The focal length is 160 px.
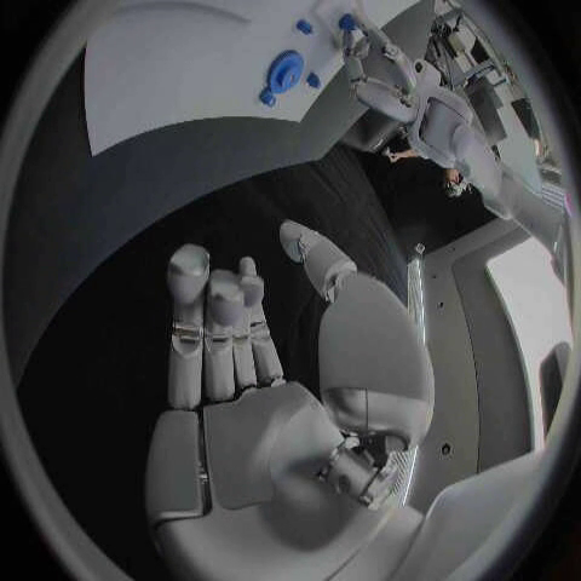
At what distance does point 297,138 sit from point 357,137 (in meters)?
1.195

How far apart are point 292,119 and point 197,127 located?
0.223 metres

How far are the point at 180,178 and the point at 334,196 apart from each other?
1.518 metres

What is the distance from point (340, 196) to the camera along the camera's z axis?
1.543 meters

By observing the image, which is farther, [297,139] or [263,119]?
[297,139]

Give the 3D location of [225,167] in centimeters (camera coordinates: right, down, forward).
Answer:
(-12.0, -19.5, 27.9)

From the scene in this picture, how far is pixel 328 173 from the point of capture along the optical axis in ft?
4.848

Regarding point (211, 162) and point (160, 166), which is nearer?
point (160, 166)

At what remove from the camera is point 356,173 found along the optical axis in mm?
2102

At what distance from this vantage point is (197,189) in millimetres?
266

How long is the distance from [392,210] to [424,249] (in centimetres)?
109.7

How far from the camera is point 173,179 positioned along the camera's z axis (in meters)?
0.193

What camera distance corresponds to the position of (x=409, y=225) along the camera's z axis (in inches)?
107.90

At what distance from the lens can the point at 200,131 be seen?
161 mm

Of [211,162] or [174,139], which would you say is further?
[211,162]

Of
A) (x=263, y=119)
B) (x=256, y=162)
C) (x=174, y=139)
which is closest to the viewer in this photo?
(x=174, y=139)

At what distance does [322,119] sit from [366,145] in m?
1.196

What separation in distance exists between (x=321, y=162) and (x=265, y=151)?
4.433 ft

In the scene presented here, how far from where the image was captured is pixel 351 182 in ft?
6.114

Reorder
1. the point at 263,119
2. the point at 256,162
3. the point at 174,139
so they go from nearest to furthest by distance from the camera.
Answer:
1. the point at 174,139
2. the point at 263,119
3. the point at 256,162

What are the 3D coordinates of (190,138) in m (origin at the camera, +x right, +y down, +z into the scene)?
(-0.127, -0.160, 0.159)

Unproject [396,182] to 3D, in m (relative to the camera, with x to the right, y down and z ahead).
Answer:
(2.130, -1.663, 2.473)

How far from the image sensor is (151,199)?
181 mm
